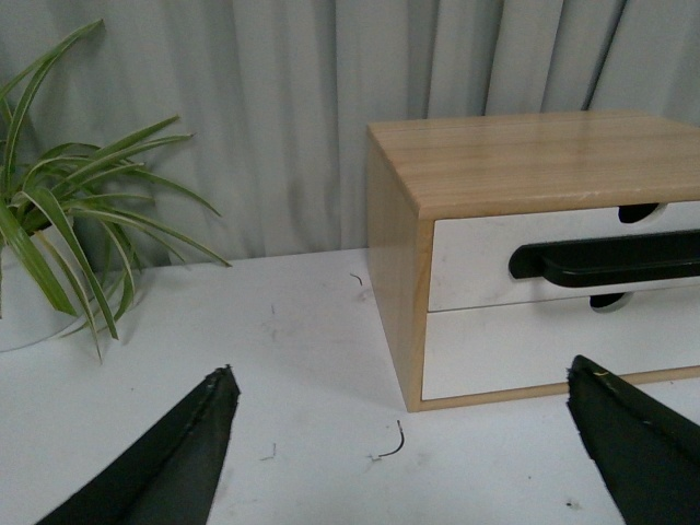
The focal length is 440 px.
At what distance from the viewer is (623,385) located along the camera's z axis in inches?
3.39

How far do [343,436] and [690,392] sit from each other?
13.13 inches

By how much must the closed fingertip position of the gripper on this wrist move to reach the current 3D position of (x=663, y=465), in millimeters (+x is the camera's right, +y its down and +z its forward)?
(45, 12, -28)

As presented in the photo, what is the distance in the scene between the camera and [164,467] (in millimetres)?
69

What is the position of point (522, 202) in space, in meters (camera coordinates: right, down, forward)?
(0.118, -0.045, 0.298)

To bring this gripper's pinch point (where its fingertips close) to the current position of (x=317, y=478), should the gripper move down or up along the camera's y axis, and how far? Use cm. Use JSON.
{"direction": "down", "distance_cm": 14.6}

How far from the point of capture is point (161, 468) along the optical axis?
69 mm

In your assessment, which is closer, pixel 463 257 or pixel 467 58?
pixel 463 257

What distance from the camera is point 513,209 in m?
0.299

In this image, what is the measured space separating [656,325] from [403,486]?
0.863 feet

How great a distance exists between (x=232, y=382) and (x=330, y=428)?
1.024 ft

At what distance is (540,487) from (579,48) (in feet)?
1.685

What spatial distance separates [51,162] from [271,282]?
0.299 metres

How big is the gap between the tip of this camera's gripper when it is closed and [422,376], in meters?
0.288

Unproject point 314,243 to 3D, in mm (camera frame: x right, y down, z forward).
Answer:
(-54, -39, 664)

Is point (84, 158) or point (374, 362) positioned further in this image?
point (84, 158)

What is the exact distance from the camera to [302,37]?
0.508m

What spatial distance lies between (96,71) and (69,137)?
90mm

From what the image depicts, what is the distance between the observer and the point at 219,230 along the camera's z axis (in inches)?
24.86

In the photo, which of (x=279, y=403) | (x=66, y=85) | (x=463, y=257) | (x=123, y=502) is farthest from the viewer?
(x=66, y=85)

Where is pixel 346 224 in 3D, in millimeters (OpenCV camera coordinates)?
(-5, -65, 647)

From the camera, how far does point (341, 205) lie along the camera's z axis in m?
0.626

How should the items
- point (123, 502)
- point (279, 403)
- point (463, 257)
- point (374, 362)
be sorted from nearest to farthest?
point (123, 502)
point (463, 257)
point (279, 403)
point (374, 362)

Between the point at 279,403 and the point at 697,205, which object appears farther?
the point at 279,403

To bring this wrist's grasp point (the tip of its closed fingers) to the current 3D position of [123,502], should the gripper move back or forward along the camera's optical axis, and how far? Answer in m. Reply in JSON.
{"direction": "back", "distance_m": 0.040}

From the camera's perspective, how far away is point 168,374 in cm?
45.2

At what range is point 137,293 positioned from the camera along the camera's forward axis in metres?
0.582
